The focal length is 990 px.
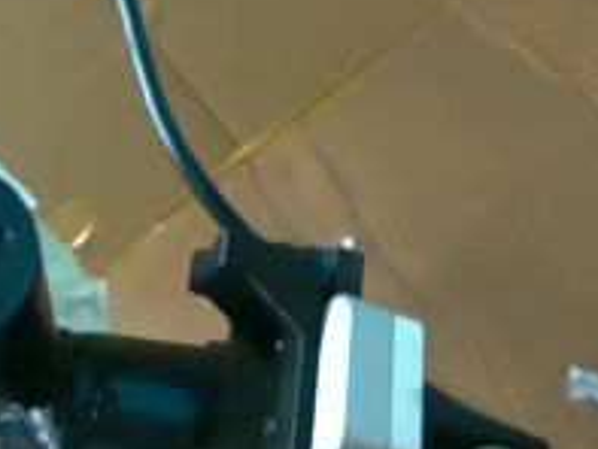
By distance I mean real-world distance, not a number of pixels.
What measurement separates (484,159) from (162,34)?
388 mm

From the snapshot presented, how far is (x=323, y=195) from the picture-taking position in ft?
2.859

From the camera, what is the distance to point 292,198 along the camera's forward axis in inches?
35.50

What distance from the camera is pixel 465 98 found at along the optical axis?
83.5 centimetres

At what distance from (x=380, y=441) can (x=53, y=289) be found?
0.886 metres

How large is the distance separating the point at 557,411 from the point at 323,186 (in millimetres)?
403

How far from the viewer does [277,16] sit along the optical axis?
99.2cm

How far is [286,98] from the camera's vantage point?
3.389 ft

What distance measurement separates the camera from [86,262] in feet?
3.504

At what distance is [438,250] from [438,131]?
15.6cm

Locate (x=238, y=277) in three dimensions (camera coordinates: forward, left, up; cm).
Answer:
(24.4, 1.5, -1.3)

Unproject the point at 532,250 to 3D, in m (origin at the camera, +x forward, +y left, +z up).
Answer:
(0.633, -0.150, -0.016)

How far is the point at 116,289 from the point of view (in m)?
1.012

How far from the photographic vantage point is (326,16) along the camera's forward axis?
3.286 feet

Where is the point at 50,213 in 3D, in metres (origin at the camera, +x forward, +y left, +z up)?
(1.036, 0.260, 0.013)

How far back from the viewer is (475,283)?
2.119 feet
